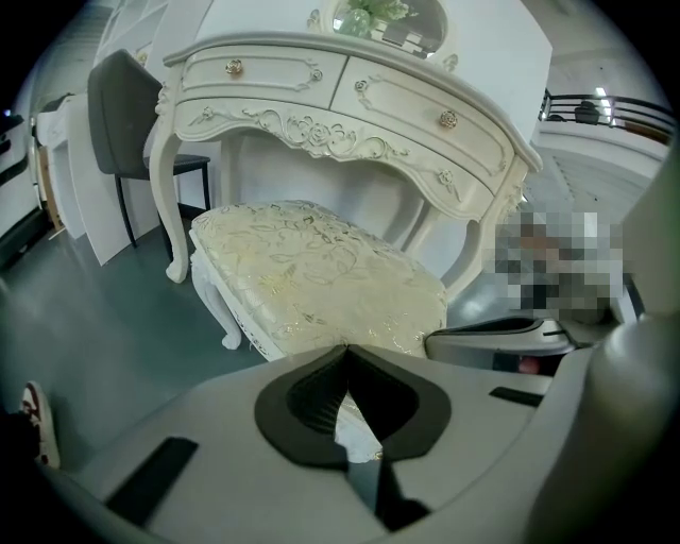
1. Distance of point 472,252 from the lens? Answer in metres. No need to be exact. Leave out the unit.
0.35
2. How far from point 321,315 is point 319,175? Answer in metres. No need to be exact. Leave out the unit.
0.70
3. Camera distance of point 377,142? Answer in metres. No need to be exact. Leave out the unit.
0.24
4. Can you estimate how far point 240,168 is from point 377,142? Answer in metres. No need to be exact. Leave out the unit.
0.71
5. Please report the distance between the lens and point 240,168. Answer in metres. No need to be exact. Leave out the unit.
0.62
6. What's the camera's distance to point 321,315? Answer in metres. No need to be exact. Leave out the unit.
0.13
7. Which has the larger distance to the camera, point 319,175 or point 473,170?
point 319,175
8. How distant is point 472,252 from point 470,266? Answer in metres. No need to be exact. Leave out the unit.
0.04
